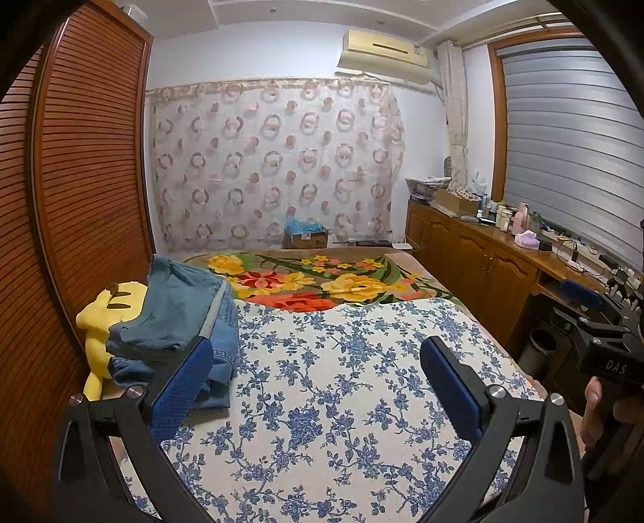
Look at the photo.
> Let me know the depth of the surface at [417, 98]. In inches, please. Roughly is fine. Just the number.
70
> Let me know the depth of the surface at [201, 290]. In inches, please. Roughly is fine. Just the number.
15
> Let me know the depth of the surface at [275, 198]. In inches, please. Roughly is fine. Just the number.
80
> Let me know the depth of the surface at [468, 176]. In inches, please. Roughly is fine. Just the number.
70
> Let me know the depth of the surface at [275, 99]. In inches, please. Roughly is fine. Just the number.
66
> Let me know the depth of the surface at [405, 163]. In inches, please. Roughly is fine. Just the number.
81
